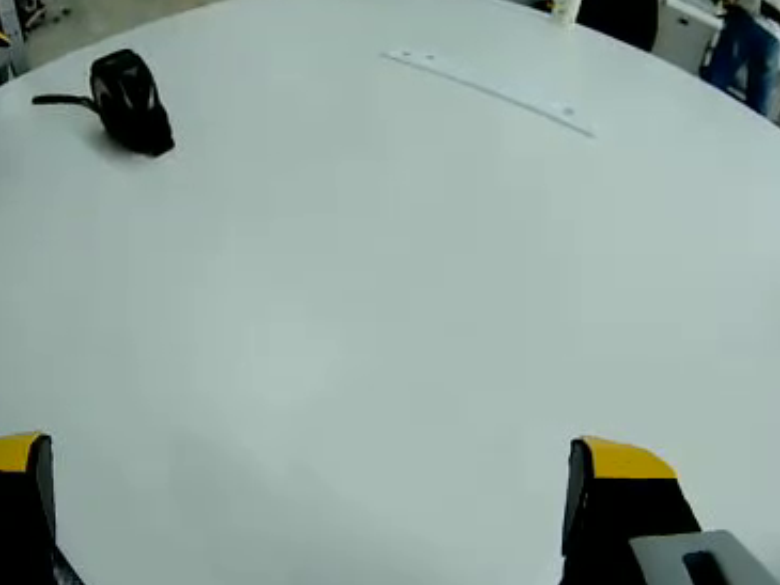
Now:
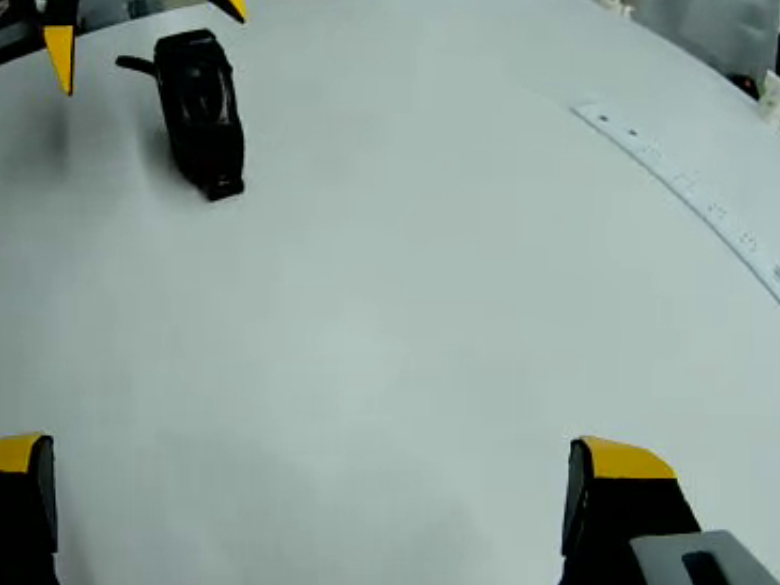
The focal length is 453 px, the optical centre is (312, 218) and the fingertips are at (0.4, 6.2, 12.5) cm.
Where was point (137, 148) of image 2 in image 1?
[83, 145]
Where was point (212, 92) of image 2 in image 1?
[145, 85]
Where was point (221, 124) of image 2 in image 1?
[151, 108]
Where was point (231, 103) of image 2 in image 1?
[155, 94]
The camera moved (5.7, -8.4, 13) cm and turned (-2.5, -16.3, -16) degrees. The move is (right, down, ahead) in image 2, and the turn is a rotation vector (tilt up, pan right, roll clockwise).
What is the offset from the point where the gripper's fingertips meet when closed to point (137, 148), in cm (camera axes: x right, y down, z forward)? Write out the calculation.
Same point in image 1: (83, 145)
Lens distortion: too large to triangulate
Depth ≈ 32.4 cm
Right of the camera ≈ -13.3 cm
Down from the camera ≈ -5.4 cm
From the fingertips = (right, down, depth) - fingertips = (-13.3, -5.4, 32.4) - (0.4, 6.2, 12.5) = (-13.7, -11.6, 19.9) cm
Between the fingers? no
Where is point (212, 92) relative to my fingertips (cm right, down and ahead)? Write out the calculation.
Same point in image 1: (145, 85)
Lens distortion: too large to triangulate
Depth ≈ 26.7 cm
Right of the camera ≈ -6.1 cm
Down from the camera ≈ -7.8 cm
From the fingertips = (right, down, depth) - fingertips = (-6.1, -7.8, 26.7) - (0.4, 6.2, 12.5) = (-6.5, -14.0, 14.2) cm
Between the fingers? no
